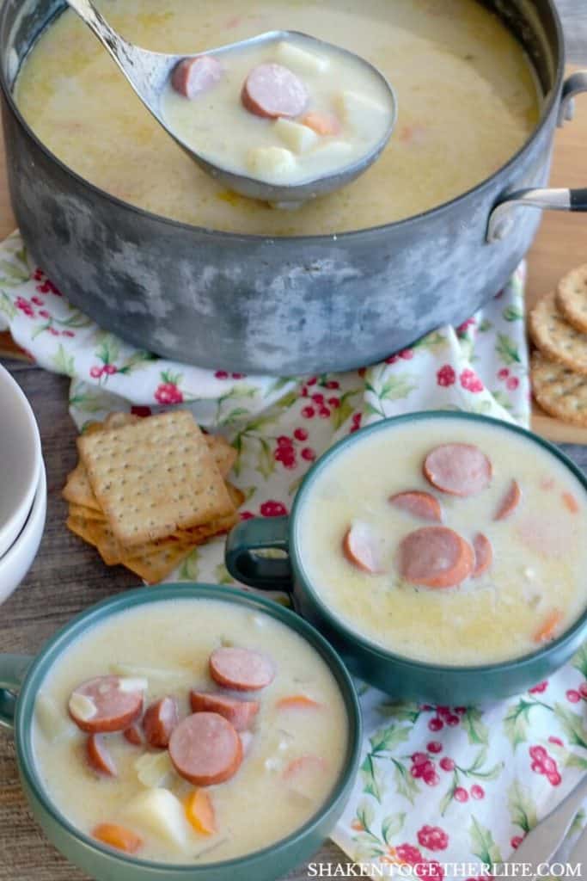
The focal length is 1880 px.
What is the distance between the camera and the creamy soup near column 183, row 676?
about 69.2cm
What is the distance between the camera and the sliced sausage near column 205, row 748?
about 66.1cm
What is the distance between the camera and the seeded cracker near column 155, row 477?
about 83.3cm
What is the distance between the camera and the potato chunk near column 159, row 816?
about 64.5cm
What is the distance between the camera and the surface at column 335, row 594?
about 72.5cm
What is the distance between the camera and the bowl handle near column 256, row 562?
about 76.2cm
